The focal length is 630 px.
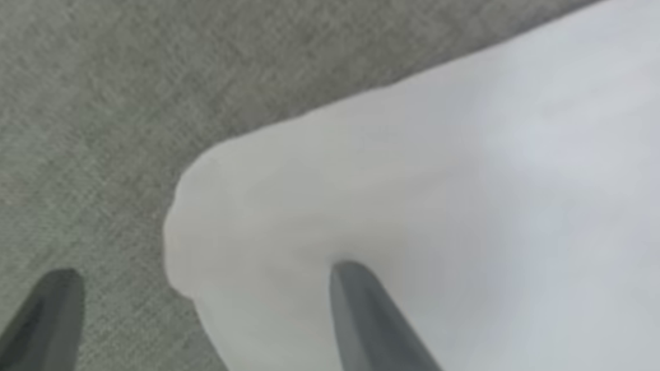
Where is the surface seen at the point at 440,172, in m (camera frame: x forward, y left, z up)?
(0.123, -0.021, 0.002)

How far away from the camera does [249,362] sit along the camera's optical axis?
0.420ft

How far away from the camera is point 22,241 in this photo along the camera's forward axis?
12.3 centimetres

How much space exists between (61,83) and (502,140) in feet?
0.279

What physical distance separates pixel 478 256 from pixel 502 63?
0.036 m

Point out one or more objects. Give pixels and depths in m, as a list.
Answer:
- white sleeve (572, 182): 0.123 m

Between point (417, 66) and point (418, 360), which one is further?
point (417, 66)

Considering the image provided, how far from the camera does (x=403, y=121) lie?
0.397 feet

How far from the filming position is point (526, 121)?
0.395ft

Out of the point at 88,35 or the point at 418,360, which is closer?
the point at 418,360

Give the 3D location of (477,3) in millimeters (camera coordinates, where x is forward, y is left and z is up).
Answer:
(119, -26, 32)

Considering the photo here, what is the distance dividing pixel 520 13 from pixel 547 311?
5.7 centimetres

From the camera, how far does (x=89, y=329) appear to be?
126mm

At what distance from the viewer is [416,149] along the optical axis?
0.122 meters

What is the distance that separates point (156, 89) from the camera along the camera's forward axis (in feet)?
0.391

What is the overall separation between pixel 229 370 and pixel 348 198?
1.75 inches

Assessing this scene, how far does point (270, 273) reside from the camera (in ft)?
0.412

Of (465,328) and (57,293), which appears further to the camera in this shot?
(465,328)
